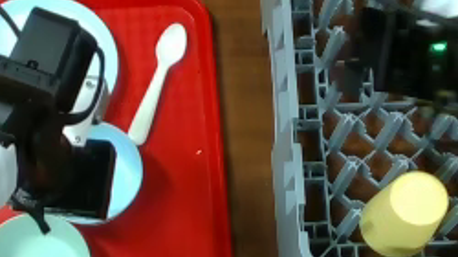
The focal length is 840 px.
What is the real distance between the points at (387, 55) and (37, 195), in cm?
30.1
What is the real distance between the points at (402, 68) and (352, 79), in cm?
4.0
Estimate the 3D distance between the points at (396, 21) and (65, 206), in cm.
30.9
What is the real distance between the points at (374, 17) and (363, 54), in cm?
3.1
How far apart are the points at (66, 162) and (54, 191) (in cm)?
2.9
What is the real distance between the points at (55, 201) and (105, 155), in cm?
5.8
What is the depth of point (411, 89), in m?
0.661
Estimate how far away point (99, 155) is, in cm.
72.3
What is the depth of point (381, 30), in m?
0.675
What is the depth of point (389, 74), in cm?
65.5
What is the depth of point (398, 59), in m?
0.657
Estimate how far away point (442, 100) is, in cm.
66.9
